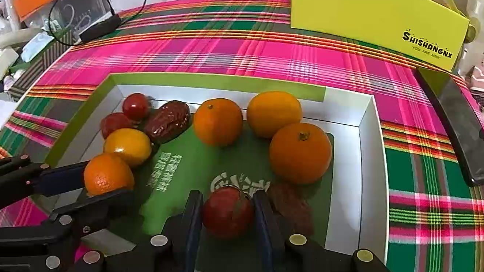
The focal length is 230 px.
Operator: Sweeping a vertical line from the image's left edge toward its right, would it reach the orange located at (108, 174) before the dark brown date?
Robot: Yes
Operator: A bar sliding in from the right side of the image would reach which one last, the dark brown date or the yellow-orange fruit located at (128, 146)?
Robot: The yellow-orange fruit
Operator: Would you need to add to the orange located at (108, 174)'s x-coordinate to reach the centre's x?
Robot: Yes
